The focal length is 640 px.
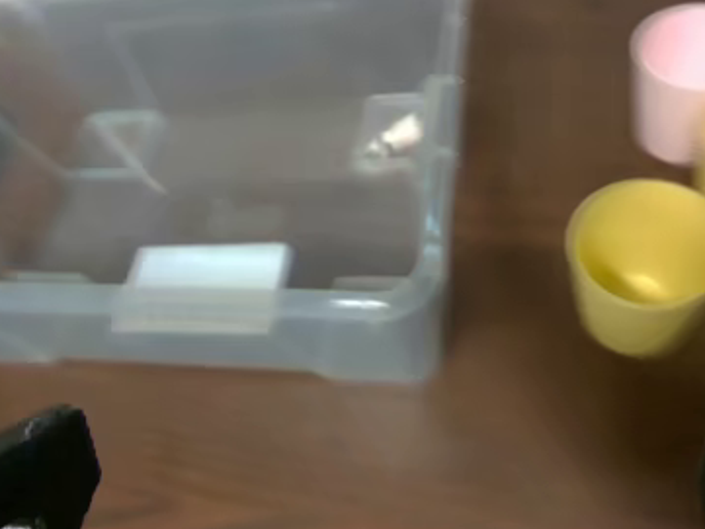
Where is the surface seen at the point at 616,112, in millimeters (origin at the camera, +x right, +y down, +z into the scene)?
(196, -113, 454)

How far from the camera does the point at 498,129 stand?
472 millimetres

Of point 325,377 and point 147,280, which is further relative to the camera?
point 147,280

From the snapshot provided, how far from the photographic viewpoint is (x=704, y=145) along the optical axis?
1.089 ft

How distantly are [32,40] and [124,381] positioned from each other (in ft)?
0.955

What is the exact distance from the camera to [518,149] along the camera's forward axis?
459 millimetres

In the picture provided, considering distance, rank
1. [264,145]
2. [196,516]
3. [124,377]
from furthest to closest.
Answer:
[264,145]
[124,377]
[196,516]

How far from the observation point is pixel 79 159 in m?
0.567

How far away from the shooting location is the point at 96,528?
1.281 feet

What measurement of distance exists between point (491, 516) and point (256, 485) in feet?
0.445

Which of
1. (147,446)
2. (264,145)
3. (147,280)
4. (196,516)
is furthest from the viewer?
(264,145)

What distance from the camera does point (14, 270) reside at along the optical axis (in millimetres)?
507

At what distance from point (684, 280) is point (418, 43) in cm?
25.2

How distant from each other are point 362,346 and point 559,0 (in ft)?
1.230

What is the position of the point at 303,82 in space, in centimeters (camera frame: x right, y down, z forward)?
(-3.9, -14.8, 51.3)

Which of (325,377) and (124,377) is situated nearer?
(325,377)

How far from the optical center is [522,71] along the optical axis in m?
0.497

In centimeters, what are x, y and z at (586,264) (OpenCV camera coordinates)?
(13.1, 0.0, 34.6)

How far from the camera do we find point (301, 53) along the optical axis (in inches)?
19.31

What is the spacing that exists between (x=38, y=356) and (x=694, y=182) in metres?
0.465

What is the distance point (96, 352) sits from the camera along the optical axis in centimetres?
42.8

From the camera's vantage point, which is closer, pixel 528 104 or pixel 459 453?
pixel 459 453

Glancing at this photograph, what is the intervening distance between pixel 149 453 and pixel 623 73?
43.3cm
